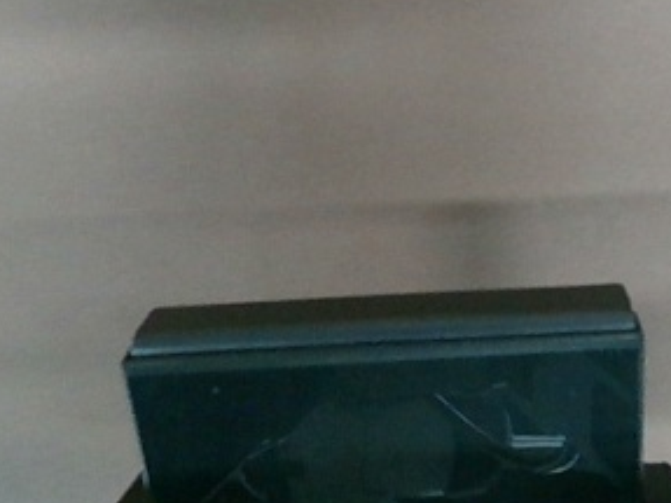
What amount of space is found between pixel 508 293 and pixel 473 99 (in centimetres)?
5.4

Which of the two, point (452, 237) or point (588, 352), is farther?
point (452, 237)

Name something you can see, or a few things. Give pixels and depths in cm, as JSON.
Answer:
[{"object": "small black glossy phone", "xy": [396, 499], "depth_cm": 13.2}]

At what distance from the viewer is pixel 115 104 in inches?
7.27

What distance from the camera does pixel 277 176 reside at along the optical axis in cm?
18.7

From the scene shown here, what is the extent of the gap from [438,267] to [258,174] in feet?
0.138

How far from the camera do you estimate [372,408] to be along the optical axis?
0.127 m

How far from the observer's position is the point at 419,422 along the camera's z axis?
0.127 m

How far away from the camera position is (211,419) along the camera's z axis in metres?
0.130

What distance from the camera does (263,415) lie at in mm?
129

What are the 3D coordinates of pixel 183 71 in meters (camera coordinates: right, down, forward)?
(-0.029, -0.035, 0.179)

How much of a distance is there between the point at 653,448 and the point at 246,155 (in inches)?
4.45

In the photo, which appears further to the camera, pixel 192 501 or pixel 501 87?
pixel 501 87

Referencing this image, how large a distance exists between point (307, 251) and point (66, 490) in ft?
0.292

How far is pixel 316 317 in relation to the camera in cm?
13.1

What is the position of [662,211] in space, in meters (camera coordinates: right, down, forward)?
(0.067, -0.008, 0.178)

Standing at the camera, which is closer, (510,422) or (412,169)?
(510,422)

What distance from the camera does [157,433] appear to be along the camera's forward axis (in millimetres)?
132
